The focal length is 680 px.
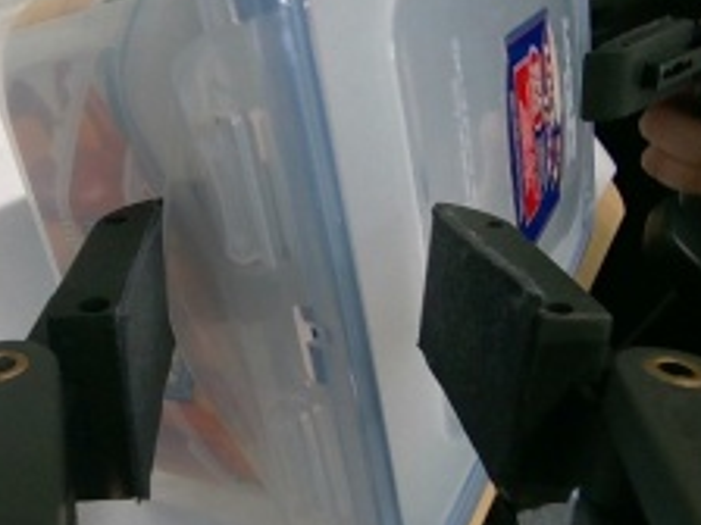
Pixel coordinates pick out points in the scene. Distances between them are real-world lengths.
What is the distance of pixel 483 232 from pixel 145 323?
0.167 ft

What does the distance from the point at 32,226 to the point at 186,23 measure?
8.8 cm

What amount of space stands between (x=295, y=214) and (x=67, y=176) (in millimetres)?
65

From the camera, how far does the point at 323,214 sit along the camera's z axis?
0.099 metres

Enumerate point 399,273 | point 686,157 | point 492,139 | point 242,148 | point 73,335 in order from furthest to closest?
point 686,157 > point 492,139 > point 399,273 > point 242,148 > point 73,335

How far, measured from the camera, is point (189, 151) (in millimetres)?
106

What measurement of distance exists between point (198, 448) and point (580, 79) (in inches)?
6.95

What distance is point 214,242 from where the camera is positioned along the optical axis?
0.111 metres

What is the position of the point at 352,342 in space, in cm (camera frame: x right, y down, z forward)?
(0.0, 1.2, 10.3)

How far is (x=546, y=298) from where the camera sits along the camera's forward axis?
3.36 inches

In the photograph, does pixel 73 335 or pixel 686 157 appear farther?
pixel 686 157

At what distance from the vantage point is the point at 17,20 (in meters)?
0.129

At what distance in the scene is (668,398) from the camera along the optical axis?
73 millimetres

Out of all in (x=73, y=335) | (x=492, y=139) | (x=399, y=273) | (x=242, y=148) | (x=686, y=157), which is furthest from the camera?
(x=686, y=157)

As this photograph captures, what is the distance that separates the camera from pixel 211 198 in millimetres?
107

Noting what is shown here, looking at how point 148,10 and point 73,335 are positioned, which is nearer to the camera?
point 73,335

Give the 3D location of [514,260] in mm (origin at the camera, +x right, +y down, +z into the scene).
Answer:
(21, 0, 95)

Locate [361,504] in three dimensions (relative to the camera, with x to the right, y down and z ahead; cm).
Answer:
(0.2, 4.2, 11.7)

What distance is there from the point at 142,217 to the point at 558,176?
169mm

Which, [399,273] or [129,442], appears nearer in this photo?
[129,442]

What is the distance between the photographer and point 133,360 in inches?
3.24

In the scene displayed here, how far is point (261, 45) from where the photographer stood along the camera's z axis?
9.2 cm

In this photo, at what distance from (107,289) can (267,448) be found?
0.057 meters
